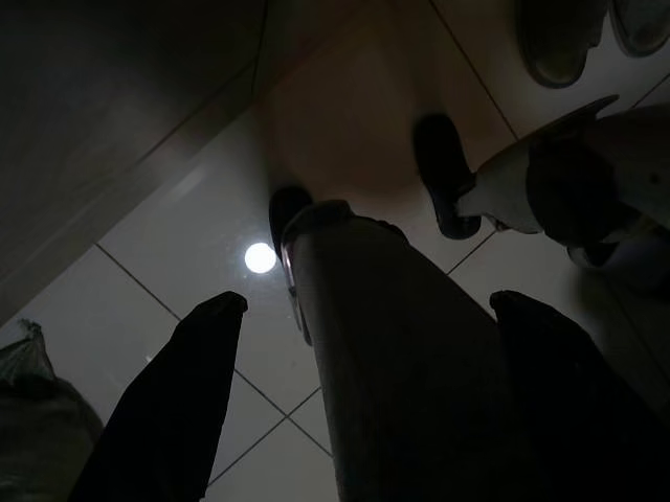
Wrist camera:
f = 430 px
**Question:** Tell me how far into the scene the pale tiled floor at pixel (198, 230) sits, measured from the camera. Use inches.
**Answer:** 23.1 in

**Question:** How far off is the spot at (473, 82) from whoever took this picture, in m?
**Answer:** 0.611 m

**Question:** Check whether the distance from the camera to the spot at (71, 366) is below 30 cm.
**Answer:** Nope

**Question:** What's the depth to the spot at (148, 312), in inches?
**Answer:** 23.5 in

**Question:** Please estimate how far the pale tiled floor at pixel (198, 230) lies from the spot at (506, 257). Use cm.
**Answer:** 47.1 cm

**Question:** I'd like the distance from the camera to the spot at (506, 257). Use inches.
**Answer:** 26.7 in

